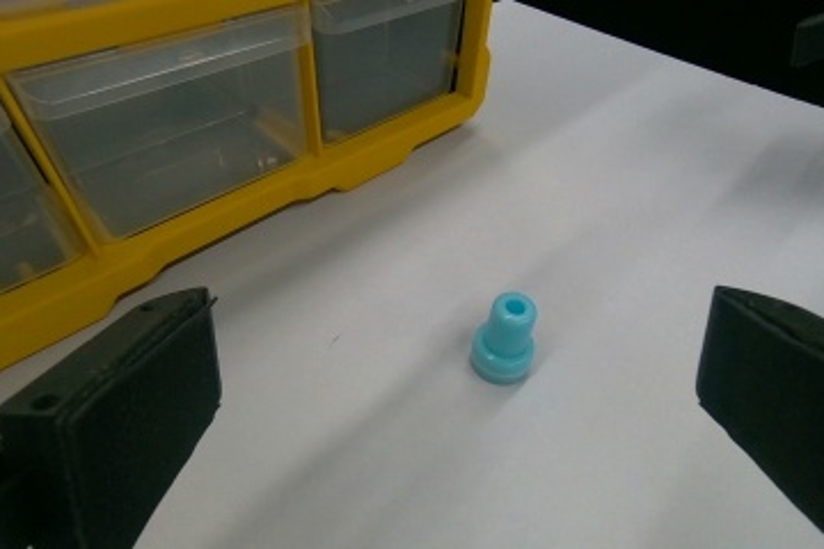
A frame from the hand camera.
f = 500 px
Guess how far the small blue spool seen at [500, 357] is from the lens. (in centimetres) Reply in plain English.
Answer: The depth of the small blue spool seen at [500, 357] is 20.4 cm.
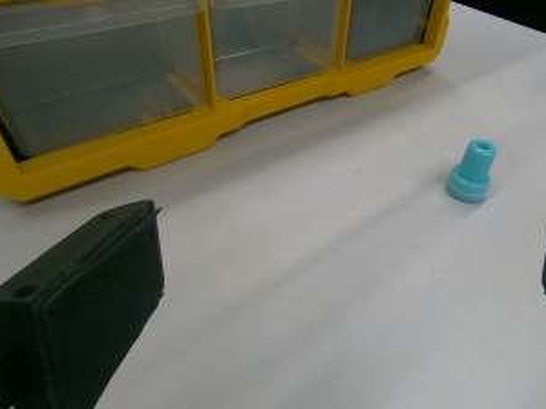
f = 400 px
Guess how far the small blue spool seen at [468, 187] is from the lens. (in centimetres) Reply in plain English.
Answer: The depth of the small blue spool seen at [468, 187] is 25.4 cm.
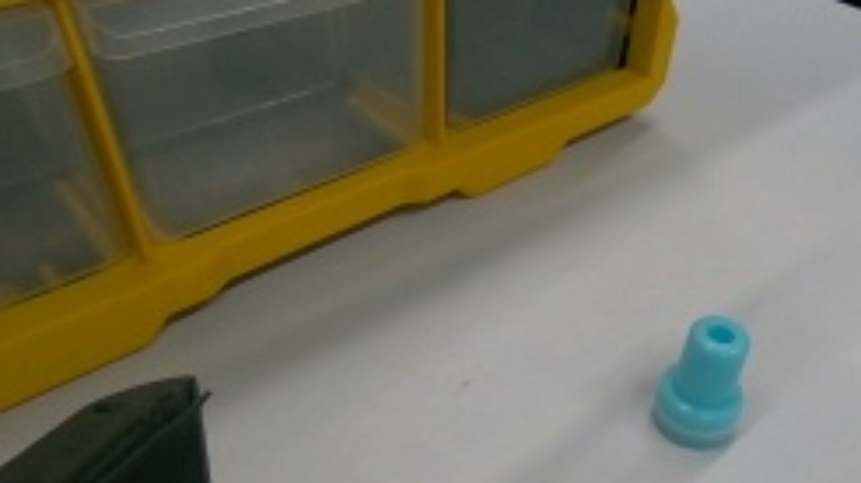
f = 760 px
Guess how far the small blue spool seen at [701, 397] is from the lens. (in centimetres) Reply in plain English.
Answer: The depth of the small blue spool seen at [701, 397] is 22.4 cm.
